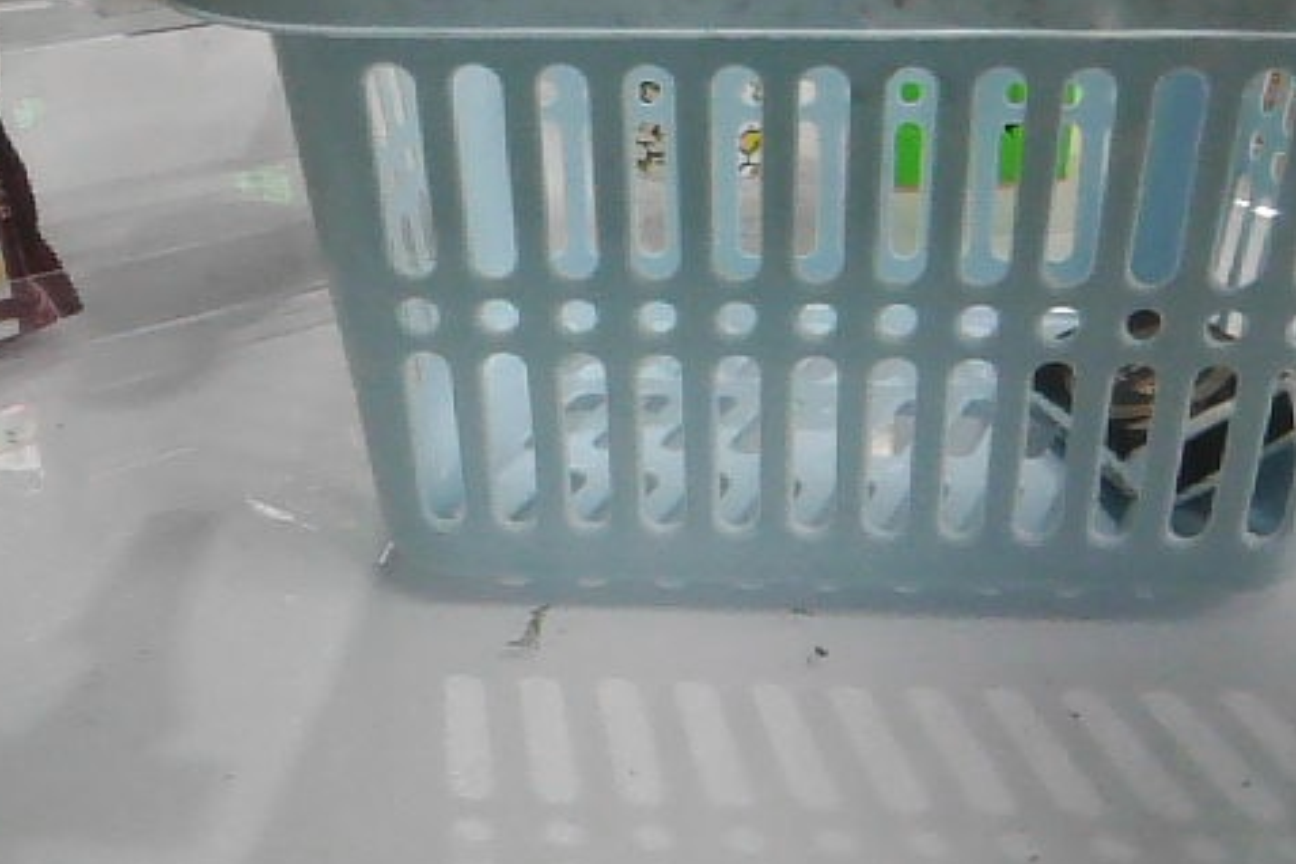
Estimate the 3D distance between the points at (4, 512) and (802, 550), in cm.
24.3
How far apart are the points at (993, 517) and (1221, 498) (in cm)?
5.7
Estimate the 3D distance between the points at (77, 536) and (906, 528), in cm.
24.1
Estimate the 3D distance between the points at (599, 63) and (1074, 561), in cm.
17.7
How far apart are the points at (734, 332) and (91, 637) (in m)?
0.190
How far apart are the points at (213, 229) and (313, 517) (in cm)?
25.5
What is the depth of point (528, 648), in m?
0.345
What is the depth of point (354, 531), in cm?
39.4
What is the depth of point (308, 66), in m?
0.300
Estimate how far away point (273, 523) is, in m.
0.398
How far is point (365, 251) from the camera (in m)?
0.317
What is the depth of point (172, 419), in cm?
45.3
